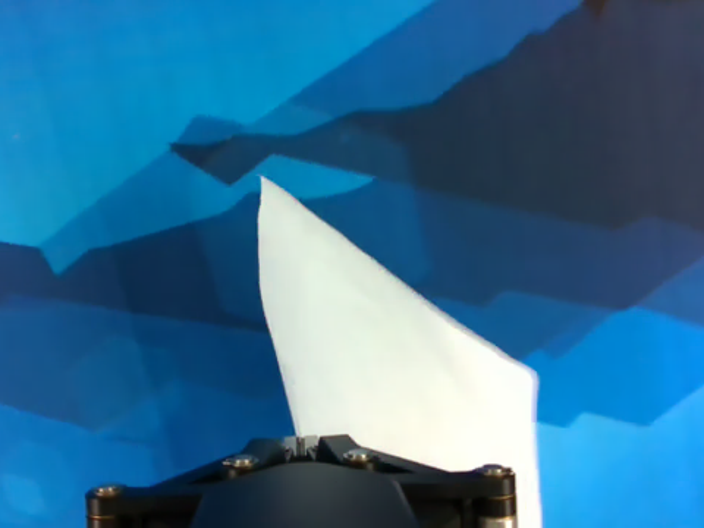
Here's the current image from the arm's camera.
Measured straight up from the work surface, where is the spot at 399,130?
Approximately 0.0 centimetres.
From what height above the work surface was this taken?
Approximately 50.4 centimetres.
